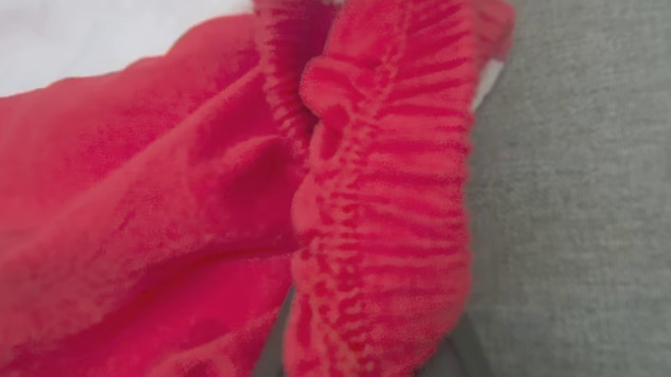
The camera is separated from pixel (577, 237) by eight centimetres.
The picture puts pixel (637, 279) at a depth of eight centimetres.
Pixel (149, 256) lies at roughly ten centimetres from the camera.
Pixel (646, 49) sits eight centimetres from the camera.
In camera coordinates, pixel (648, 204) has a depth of eight centimetres.
